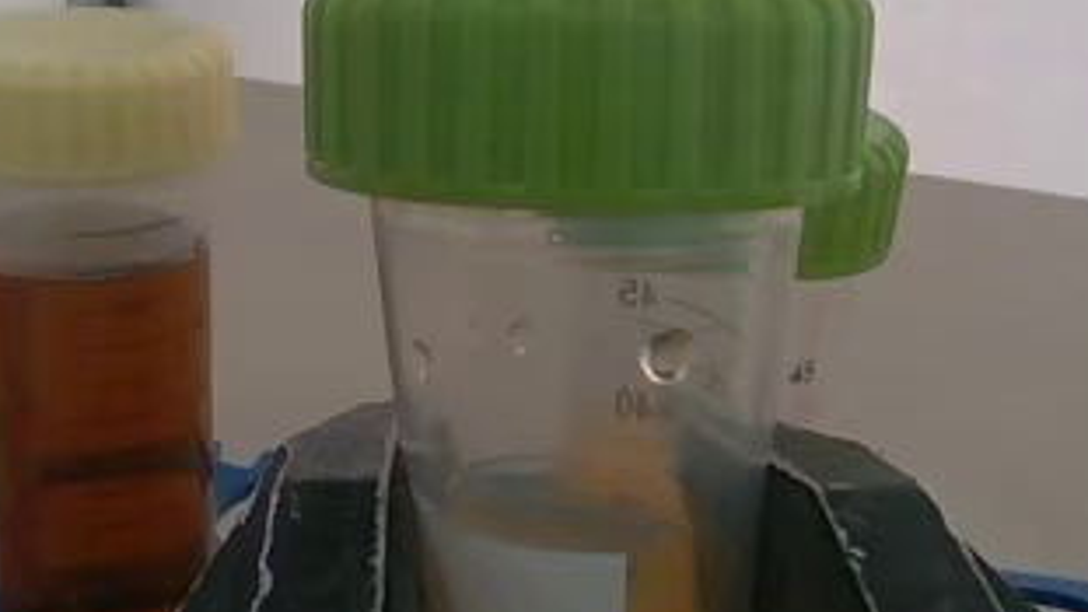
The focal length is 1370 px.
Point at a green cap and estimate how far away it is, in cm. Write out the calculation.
Position in the image: (564, 92)
Endpoints: (306, 92), (862, 92)
Span in pixels = 862 − 306 = 556 px
Physical span ≈ 3.0 cm
Depth = focal length × physical span / span in pixels = 1370 × 3.0 / 556 = 7.4 cm
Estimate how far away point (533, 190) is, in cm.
6.9
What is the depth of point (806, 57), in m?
0.07
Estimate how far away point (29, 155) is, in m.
0.13
